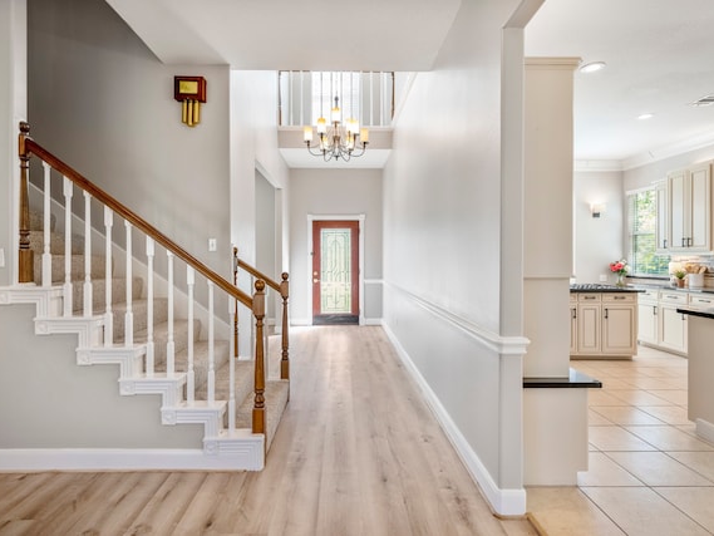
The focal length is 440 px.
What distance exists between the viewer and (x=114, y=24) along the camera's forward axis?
3.75 metres

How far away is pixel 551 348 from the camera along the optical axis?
8.50 ft

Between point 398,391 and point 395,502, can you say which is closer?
point 395,502

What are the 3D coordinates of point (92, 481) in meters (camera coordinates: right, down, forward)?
(-1.55, 1.25, 2.53)

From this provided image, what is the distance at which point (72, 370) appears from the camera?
267 cm

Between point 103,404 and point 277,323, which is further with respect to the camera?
point 277,323

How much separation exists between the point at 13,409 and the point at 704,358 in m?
4.70

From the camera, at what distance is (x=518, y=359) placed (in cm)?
223

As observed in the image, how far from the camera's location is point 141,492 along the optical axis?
2.41 meters

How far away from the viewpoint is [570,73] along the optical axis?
2.52 meters

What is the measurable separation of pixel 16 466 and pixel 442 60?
4043 mm

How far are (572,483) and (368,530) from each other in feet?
4.06

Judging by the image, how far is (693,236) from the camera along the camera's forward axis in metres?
6.03

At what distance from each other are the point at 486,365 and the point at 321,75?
7268 millimetres

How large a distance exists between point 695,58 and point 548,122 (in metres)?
2.47

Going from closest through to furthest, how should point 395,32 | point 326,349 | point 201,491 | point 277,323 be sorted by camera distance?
point 201,491
point 395,32
point 326,349
point 277,323

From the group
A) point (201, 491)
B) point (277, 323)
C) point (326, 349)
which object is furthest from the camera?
point (277, 323)

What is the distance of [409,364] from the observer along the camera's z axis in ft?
16.7

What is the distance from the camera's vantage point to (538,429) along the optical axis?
2492 mm

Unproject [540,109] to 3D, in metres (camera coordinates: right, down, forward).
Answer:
(1.05, -0.91, 2.54)

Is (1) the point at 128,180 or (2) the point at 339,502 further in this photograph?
(1) the point at 128,180

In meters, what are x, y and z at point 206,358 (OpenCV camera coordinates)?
(-1.10, 0.66, 3.17)

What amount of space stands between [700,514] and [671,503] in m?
0.12
